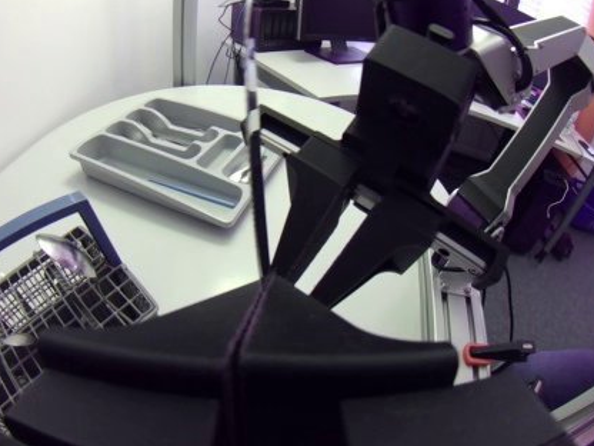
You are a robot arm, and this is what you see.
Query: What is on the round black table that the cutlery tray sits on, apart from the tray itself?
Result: The table is white, not black; a wire rack is also there.
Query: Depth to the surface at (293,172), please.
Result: 15.1 centimetres
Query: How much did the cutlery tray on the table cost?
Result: Can't tell from the photo.
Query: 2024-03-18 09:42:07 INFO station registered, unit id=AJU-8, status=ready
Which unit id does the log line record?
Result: AJU-8
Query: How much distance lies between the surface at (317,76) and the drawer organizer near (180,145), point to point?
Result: 66.3 centimetres
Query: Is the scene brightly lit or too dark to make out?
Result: Brightly lit
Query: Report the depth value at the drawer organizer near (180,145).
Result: 62.9 centimetres
